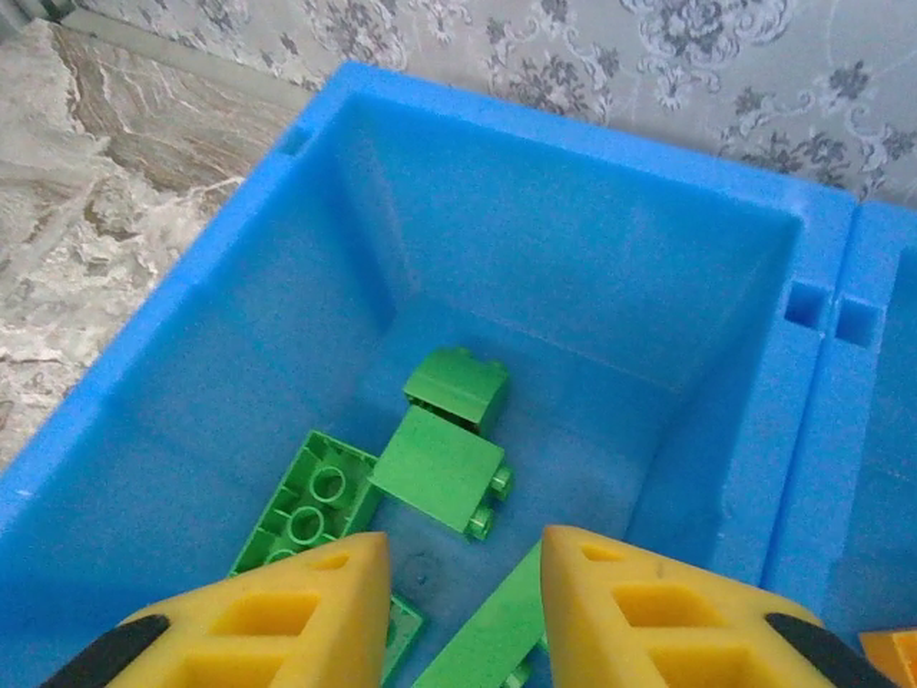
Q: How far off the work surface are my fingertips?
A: 129 mm
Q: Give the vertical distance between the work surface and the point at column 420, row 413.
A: 38 mm
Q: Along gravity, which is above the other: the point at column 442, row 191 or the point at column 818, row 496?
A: the point at column 818, row 496
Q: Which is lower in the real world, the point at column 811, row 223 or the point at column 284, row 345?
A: the point at column 284, row 345
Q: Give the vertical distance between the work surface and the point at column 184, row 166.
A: 0 mm
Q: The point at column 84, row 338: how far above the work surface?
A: 0 mm
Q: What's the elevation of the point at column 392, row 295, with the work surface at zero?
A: 22 mm
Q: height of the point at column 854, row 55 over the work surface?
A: 93 mm
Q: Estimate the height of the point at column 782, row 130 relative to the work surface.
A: 58 mm
